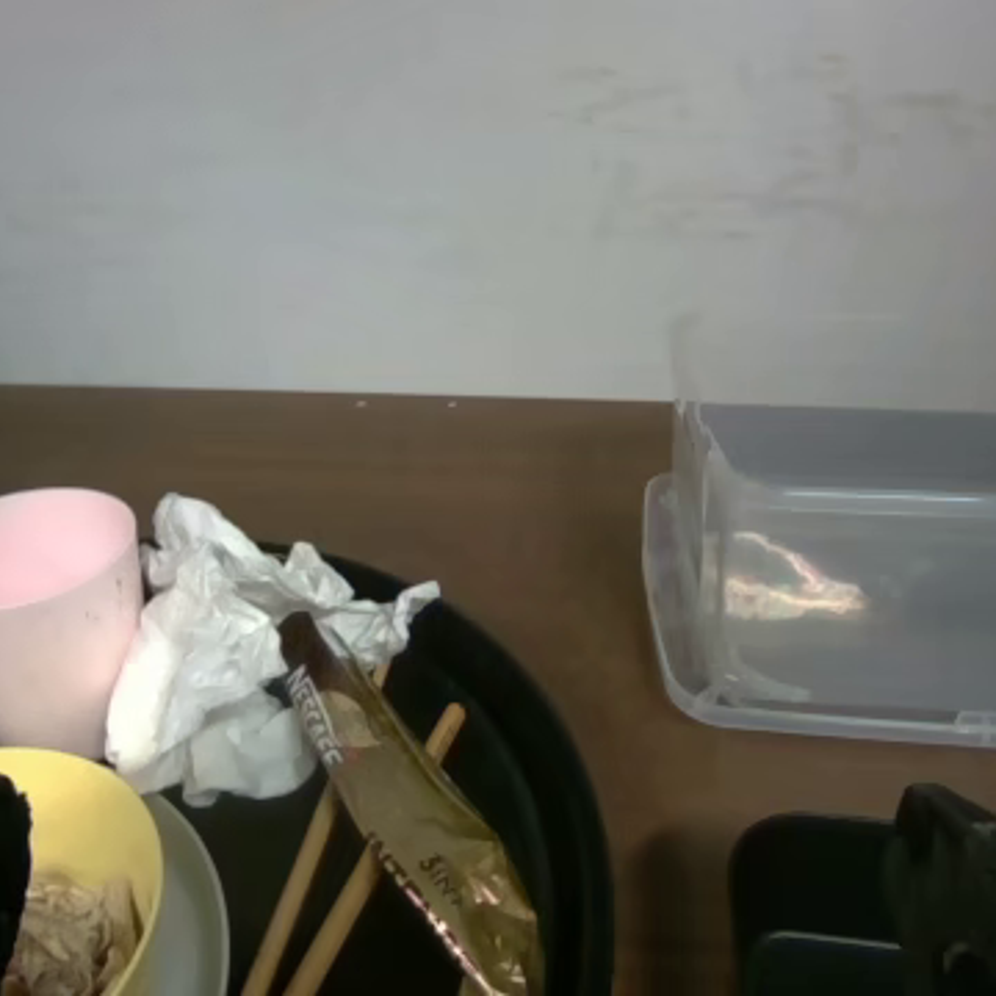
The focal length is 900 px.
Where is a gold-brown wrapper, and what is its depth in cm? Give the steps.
Position in the image: (432, 839)
Opposite edges: (369, 839), (446, 780)
Apparent span = √((446 − 369)² + (839 − 780)²) = 97 px
Physical span ≈ 3.1 cm
Depth = focal length × physical span ÷ apparent span = 900 × 3.1 ÷ 97 = 28.8 cm
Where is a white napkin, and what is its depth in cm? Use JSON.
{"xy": [203, 731], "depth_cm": 31.3}
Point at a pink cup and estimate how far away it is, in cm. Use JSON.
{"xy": [20, 571], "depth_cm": 33.4}
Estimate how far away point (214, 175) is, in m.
0.58
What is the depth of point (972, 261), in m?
0.54
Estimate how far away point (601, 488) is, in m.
0.52
